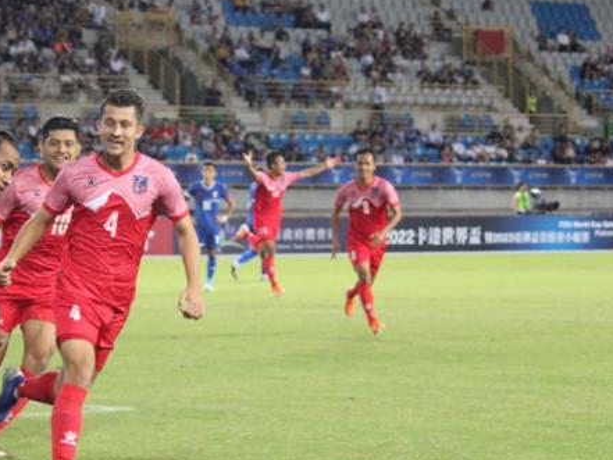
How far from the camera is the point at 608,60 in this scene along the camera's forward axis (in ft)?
216

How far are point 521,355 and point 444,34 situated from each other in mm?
45824

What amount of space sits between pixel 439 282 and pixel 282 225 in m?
15.1

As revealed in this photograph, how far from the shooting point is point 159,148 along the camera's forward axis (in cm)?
5031

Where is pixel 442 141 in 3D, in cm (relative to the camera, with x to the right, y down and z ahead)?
(427, -280, 5682)

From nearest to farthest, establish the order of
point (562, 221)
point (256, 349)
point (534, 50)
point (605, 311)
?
point (256, 349) < point (605, 311) < point (562, 221) < point (534, 50)

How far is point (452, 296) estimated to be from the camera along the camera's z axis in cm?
3079

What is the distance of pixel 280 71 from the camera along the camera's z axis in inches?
2272

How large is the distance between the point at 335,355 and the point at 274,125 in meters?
35.6

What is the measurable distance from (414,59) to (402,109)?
4412 mm

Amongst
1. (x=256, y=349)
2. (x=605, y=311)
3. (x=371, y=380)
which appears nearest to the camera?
(x=371, y=380)

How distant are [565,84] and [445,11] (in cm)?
549

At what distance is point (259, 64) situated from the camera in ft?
188

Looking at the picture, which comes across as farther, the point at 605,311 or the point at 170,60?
the point at 170,60

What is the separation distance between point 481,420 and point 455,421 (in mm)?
224

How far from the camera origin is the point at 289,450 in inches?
464

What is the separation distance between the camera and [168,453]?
38.2ft

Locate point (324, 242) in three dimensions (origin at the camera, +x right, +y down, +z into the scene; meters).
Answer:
(0.51, 0.36, 51.28)

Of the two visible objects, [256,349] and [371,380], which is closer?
[371,380]

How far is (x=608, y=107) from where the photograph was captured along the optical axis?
63037 millimetres

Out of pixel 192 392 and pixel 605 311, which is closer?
pixel 192 392

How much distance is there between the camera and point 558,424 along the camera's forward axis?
13.4m

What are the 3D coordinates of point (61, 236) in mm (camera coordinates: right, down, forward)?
(-1690, 47, 12330)
